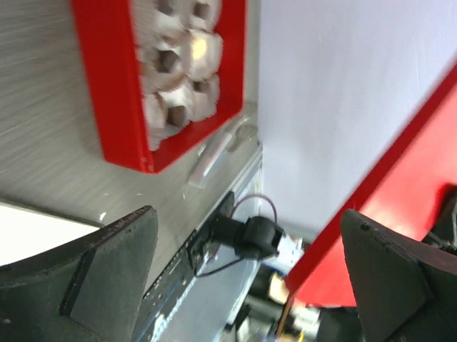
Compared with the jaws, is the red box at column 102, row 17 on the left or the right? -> left
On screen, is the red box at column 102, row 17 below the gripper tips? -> no
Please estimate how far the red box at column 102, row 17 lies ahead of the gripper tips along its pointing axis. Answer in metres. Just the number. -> 0.185
